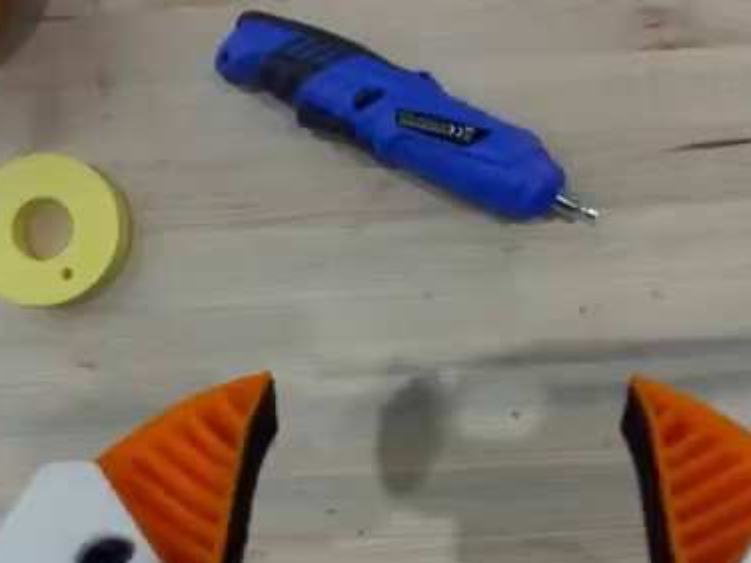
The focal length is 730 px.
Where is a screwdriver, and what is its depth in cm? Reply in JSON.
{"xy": [368, 102], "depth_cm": 39.7}
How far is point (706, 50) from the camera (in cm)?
42.8
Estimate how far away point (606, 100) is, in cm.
42.9
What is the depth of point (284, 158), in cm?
43.4
